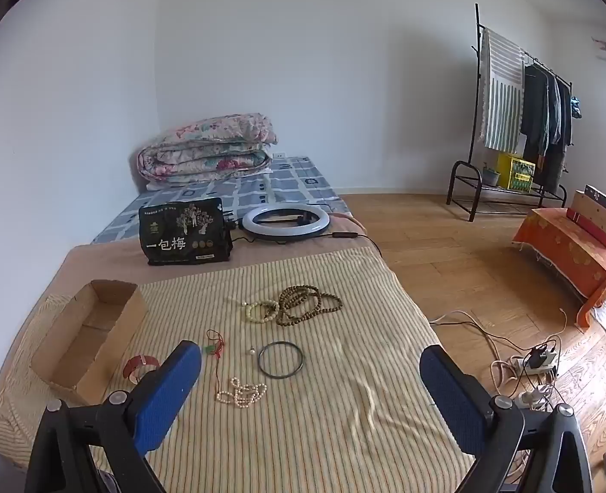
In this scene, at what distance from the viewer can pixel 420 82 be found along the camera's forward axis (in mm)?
1564

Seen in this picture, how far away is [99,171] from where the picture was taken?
0.856 m

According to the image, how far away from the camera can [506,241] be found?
4.418ft

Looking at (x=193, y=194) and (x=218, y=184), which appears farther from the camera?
(x=218, y=184)

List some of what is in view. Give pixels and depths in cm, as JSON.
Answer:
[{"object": "striped cloth", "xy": [306, 440], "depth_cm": 26.4}]

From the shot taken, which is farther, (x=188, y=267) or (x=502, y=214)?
(x=502, y=214)

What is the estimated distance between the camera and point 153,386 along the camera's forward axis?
6.8cm

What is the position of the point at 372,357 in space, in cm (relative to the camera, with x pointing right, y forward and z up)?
(10.8, 37.3, -16.9)

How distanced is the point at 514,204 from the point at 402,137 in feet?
4.611

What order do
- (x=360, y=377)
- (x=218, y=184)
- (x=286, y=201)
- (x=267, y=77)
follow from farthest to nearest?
(x=267, y=77)
(x=218, y=184)
(x=286, y=201)
(x=360, y=377)

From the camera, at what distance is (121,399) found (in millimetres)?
58

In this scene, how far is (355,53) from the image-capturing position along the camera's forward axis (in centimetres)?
143.7

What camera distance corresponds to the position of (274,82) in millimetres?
1495

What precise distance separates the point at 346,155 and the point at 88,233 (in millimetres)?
1666

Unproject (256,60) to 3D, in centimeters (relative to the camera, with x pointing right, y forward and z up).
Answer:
(-30.3, 139.8, 121.8)

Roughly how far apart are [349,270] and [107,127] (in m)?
1.210

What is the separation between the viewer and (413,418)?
0.275m

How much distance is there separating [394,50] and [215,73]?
1240mm
